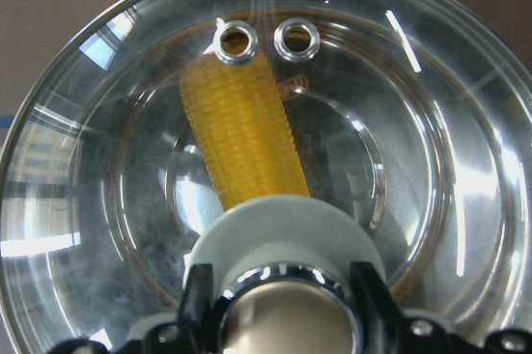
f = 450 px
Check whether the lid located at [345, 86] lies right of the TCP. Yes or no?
Yes.
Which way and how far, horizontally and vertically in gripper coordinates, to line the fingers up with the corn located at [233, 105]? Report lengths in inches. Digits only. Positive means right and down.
[-0.8, -2.4]
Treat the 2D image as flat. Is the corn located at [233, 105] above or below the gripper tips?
Above.
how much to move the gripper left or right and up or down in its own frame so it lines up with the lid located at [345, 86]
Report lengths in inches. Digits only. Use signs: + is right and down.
[1.7, -2.8]
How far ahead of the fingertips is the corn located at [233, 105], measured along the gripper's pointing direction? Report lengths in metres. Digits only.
0.060
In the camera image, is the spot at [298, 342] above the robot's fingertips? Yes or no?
No.
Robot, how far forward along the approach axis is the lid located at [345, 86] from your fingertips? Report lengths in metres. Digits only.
0.106
